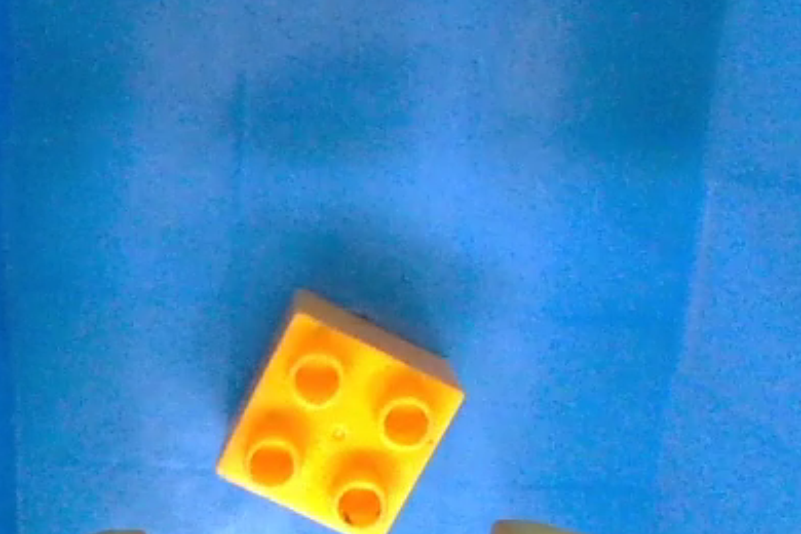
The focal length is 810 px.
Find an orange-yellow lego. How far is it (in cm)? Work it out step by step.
Pixel: (344, 420)
Edge pixels: (257, 380), (426, 465)
Apparent span = sqrt((426 - 257)**2 + (465 - 380)**2) = 189 px
Real span ~ 3.2 cm
Distance from the camera = focal length * real span / apparent span = 810 * 3.2 / 189 = 13.7 cm
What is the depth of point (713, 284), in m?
0.144
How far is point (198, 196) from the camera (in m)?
0.146
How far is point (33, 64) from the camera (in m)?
0.142
